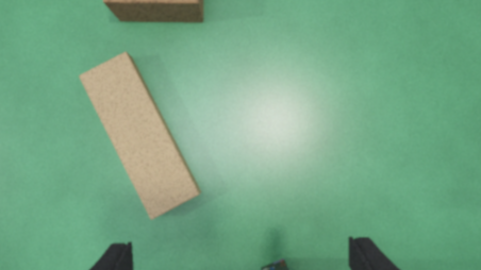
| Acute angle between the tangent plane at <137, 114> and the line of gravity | 90 degrees |
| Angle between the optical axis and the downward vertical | 2 degrees |
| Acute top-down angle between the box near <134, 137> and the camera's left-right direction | 62 degrees |
